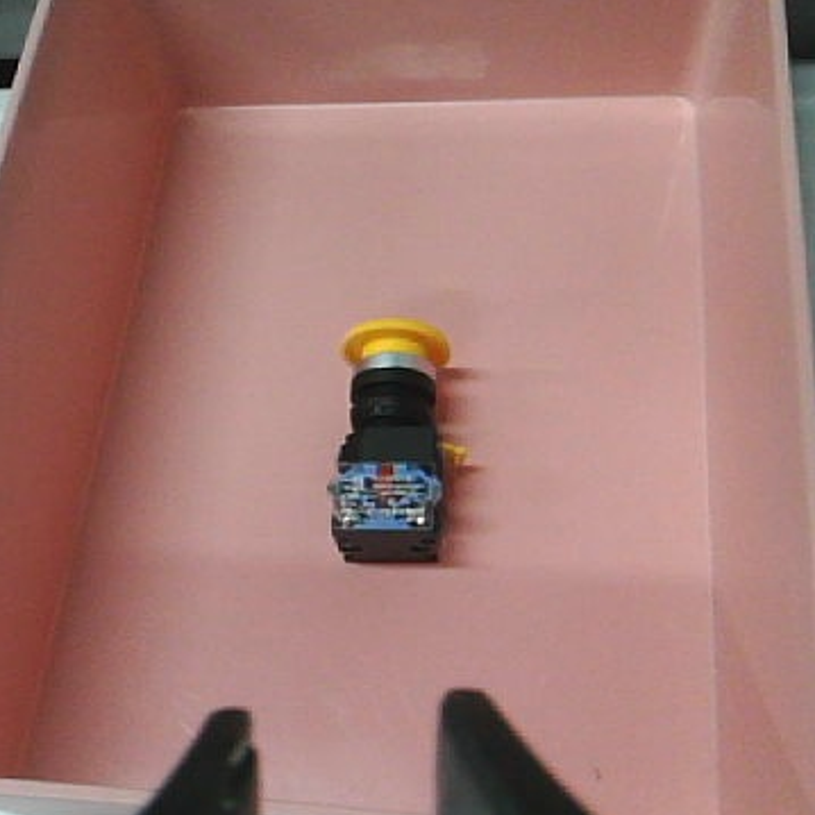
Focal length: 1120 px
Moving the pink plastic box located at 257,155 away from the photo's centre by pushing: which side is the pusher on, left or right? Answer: Right
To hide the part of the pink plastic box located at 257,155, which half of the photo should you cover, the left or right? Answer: Left
